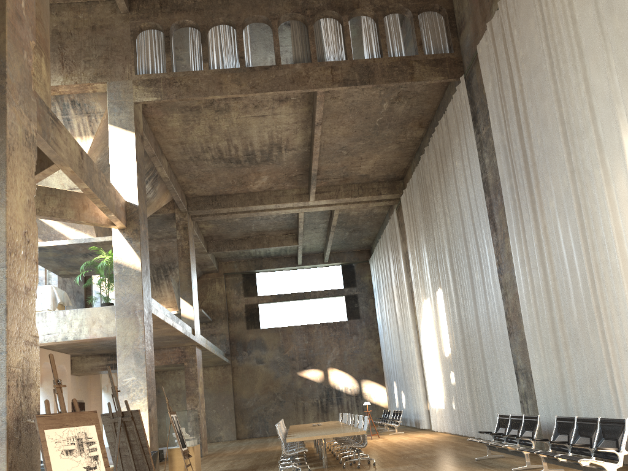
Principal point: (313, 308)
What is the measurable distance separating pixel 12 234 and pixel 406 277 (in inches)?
669

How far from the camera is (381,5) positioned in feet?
43.9

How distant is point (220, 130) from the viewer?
1551 centimetres

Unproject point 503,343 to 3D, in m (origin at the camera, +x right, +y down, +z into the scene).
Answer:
(4.16, 0.78, 11.86)

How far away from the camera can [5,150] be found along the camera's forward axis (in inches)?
203

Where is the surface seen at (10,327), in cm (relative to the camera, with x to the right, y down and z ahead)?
(-277, 18, 492)

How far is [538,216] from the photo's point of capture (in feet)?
32.3

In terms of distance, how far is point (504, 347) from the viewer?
11824 millimetres

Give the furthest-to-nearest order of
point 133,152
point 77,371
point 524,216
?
1. point 77,371
2. point 133,152
3. point 524,216

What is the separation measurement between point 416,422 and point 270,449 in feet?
19.3

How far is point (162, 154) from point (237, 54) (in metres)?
4.28

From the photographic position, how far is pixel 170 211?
65.2ft

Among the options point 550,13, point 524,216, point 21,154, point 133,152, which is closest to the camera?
point 21,154

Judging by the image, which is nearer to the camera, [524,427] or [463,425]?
[524,427]

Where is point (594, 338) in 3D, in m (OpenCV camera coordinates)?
(4.33, 0.47, 8.33)

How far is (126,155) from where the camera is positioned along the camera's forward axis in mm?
12455

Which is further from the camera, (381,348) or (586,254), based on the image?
(381,348)

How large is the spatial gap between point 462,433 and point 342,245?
1468cm

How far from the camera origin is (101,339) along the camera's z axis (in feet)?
40.3

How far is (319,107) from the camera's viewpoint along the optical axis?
13.8 m

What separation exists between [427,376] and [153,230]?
12046 mm

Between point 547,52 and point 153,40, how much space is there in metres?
9.39

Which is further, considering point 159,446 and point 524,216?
point 159,446
